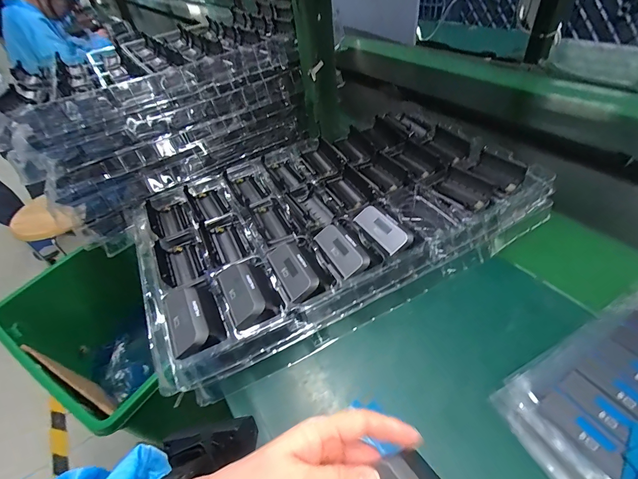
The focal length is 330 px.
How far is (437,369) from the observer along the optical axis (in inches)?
12.55

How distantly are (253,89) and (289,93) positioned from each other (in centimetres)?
6.5

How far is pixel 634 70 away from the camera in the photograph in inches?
43.65

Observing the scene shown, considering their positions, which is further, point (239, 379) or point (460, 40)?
point (460, 40)

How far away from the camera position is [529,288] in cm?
37.3

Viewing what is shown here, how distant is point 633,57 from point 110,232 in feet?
5.316

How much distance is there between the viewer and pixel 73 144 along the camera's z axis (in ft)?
1.453

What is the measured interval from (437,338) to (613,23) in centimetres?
144.5

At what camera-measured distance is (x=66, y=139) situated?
431 millimetres

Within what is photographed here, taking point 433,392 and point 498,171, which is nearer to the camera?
point 433,392

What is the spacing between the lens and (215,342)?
1.002 ft

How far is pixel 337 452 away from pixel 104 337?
2.800 ft

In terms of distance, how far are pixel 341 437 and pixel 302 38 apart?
51.6 cm

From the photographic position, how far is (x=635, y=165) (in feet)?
1.820

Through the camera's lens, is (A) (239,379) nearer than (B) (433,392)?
No

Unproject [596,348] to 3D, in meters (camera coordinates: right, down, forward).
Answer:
(0.255, 0.100, 0.299)

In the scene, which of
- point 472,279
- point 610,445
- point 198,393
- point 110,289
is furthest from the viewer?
point 110,289

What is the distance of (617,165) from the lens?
56.2cm

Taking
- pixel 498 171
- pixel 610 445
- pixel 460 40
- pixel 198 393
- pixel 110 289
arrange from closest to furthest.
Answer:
pixel 610 445, pixel 198 393, pixel 498 171, pixel 110 289, pixel 460 40

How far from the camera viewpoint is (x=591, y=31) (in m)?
1.146

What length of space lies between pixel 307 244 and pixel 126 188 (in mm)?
327

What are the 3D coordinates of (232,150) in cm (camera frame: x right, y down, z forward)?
(-15.3, -15.8, 57.6)

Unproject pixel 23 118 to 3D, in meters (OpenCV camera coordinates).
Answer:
(-0.369, -0.151, 0.406)
